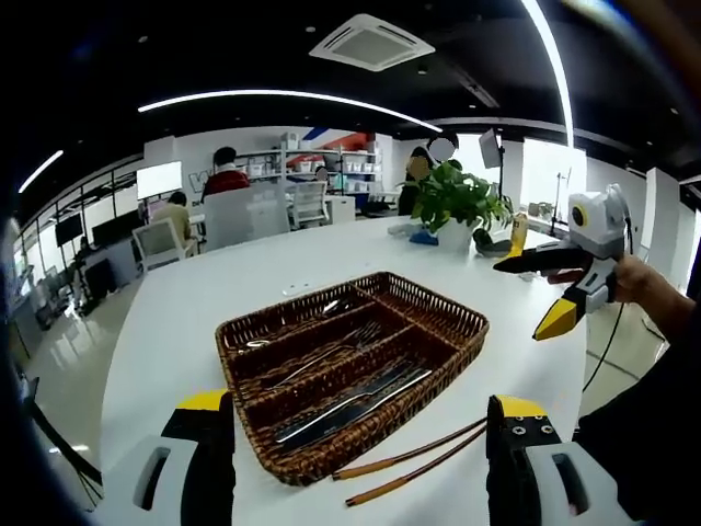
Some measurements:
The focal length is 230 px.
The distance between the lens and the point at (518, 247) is 27.0 in.
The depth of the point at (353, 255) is 29.3 in.
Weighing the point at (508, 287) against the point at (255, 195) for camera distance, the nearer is the point at (508, 287).
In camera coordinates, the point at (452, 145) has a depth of 56.0 in.
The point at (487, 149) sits 67.1 in from the camera.
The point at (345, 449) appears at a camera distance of 6.6 in.
